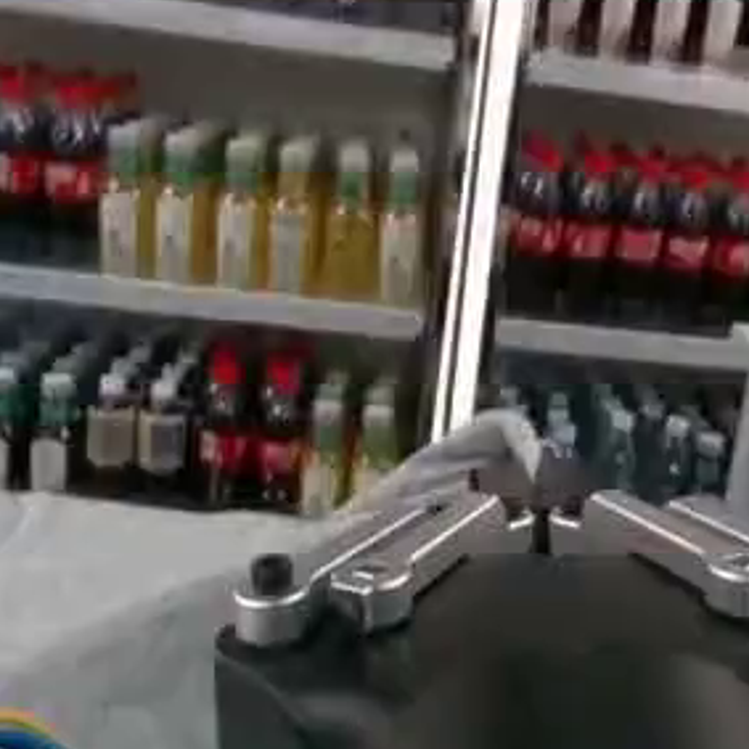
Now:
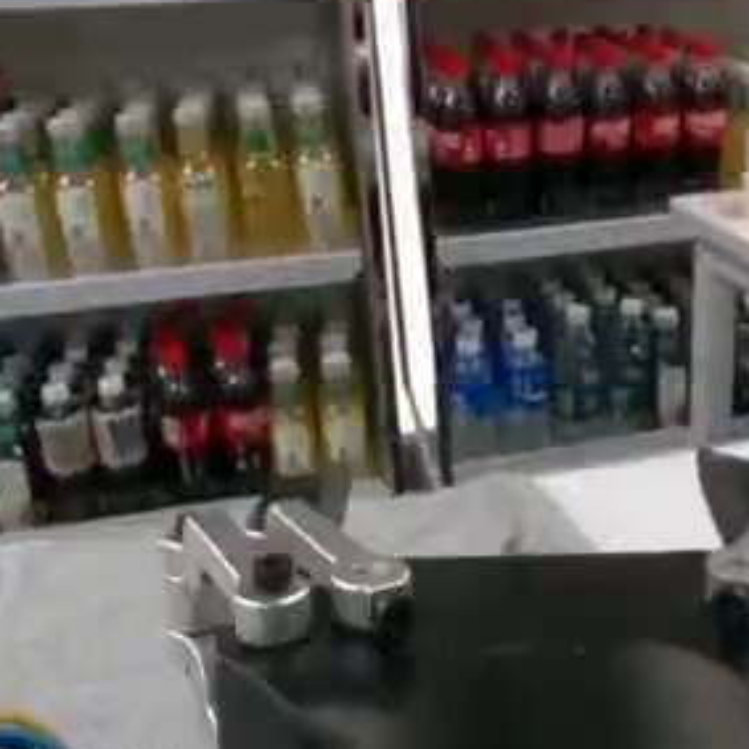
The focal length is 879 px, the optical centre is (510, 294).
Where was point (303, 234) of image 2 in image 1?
[374, 286]
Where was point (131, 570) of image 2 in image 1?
[141, 532]
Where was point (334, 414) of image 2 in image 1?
[366, 466]
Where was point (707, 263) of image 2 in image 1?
out of view
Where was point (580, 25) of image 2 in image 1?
[679, 144]
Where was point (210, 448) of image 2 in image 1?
[241, 472]
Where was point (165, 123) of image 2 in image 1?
[271, 156]
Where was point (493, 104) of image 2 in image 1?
[579, 201]
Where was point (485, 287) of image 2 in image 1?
[536, 375]
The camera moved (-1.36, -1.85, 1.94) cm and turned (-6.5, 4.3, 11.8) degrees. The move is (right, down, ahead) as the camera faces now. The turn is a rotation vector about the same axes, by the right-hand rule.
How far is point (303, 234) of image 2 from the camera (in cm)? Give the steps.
Same point in image 1: (374, 286)
Lens distortion: small
With the camera's turn undone = (374, 286) rotated by (6.5, -4.3, -11.8) degrees = (296, 221)
Disparity in y = 221 - 234 = -13 px
Pixels from centre = 221 - 294 = -73 px
Depth = (focal length * move down - pixels from centre * move ahead) / disparity = (879 * (-1.85) - (-73) * 1.94) / (-13) = (-1626.15 - (-141.62)) / (-13) = -1484.53 / (-13) = 114.2 cm
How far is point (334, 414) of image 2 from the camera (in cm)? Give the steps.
Same point in image 1: (366, 466)
Lens distortion: small
With the camera's turn undone = (366, 466) rotated by (6.5, -4.3, -11.8) degrees = (329, 399)
Disparity in y = 399 - 414 = -15 px
Pixels from centre = 399 - 294 = 105 px
Depth = (focal length * move down - pixels from centre * move ahead) / disparity = (879 * (-1.85) - 105 * 1.94) / (-15) = (-1626.15 - 203.7) / (-15) = -1829.85 / (-15) = 122.0 cm
